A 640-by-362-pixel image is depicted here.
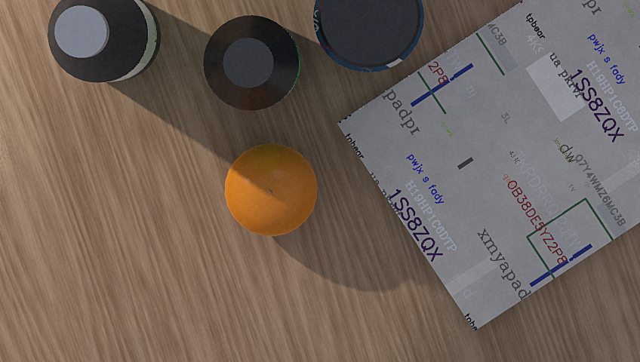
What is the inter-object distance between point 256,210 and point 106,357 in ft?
0.509

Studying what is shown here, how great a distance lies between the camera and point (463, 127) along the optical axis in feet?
5.139

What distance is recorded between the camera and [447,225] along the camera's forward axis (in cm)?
157.0

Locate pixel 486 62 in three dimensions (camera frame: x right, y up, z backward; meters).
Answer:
(0.111, 0.079, -1.564)

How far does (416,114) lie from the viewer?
1.566 meters

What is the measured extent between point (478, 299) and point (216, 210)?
18.6 cm

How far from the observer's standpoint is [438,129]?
1.566 meters

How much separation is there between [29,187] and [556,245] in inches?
14.07

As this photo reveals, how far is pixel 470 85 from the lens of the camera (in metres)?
1.565

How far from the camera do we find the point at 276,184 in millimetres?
1522

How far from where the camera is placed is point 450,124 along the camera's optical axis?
1.566 meters

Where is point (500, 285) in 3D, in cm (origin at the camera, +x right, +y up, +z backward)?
(12.1, -7.0, -157.2)

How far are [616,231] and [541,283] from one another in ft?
0.199

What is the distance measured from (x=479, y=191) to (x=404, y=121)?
2.74 inches

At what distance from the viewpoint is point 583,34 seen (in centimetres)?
156.3

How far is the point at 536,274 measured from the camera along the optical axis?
5.155ft

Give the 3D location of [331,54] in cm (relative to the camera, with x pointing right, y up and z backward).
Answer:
(0.7, 7.9, -146.0)

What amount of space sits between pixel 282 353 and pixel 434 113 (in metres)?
0.192
